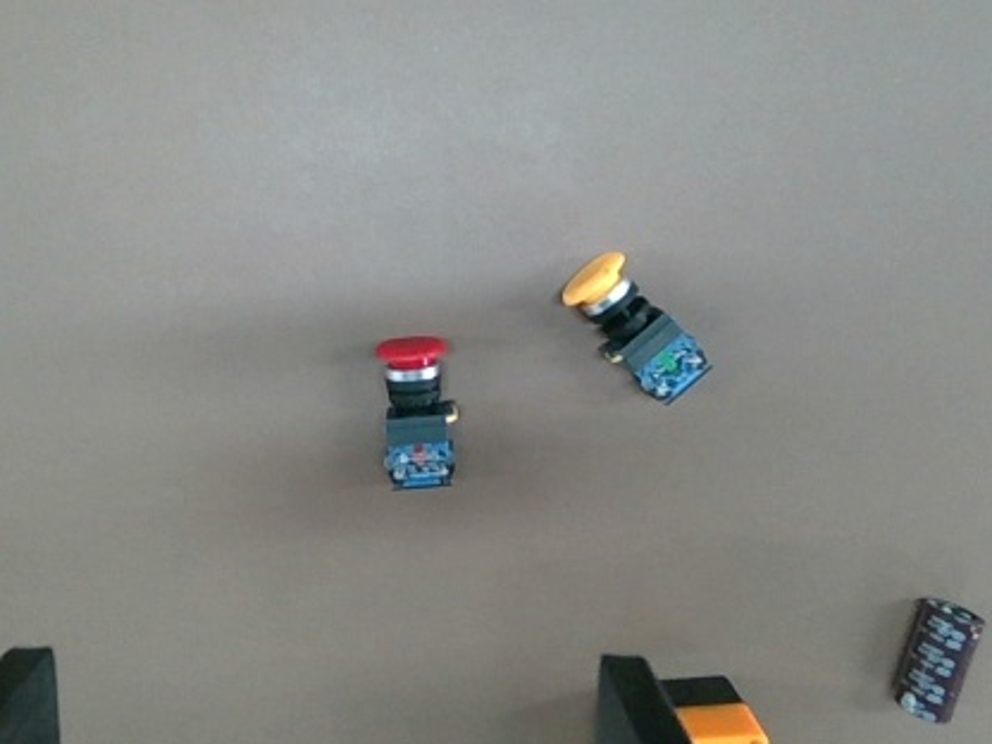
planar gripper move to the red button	20 mm to the right, 16 mm up.
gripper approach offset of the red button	333 mm.
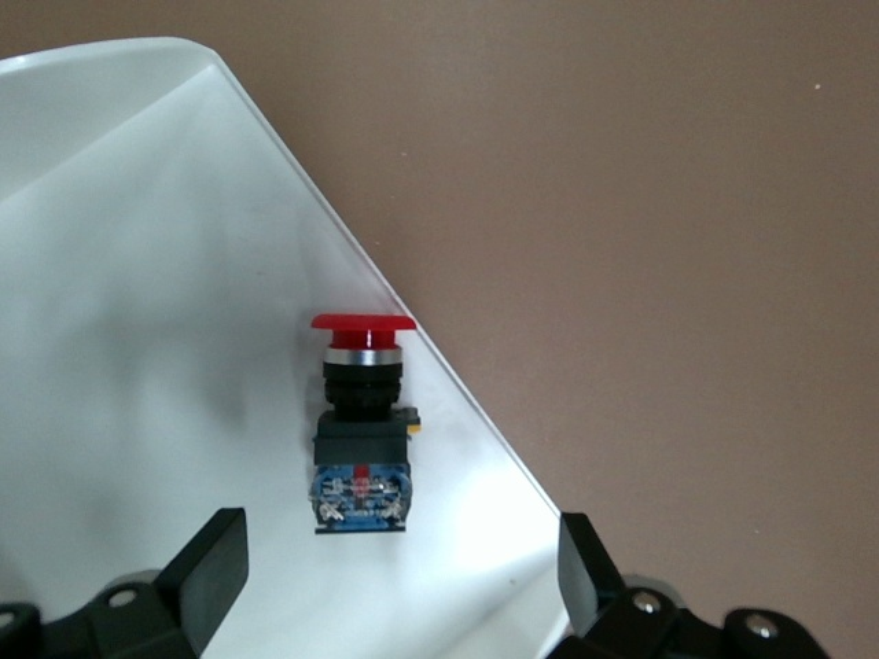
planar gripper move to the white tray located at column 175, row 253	99 mm to the left, 85 mm up.
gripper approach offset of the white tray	66 mm.
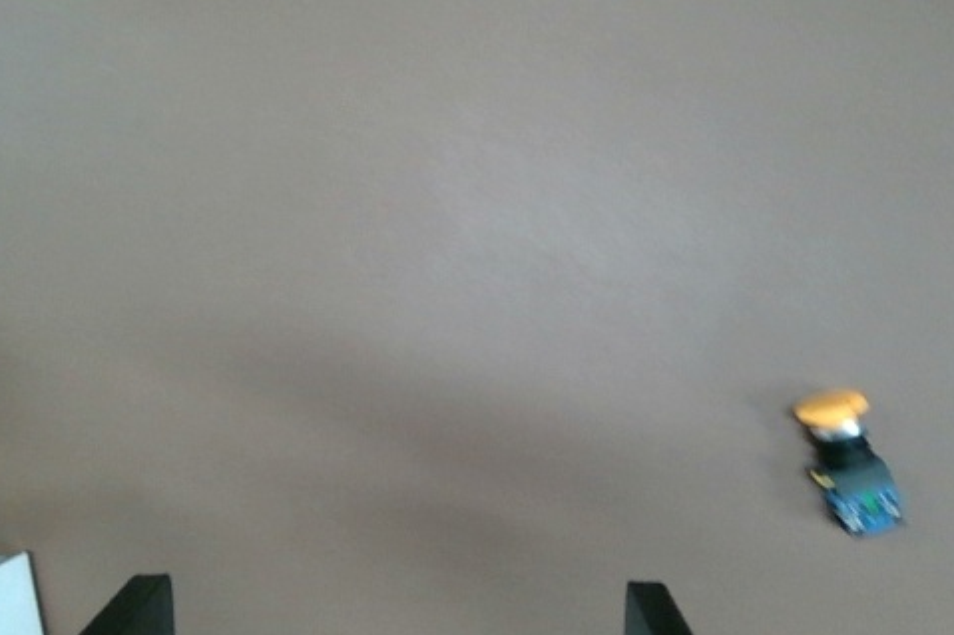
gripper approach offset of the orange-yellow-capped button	280 mm.
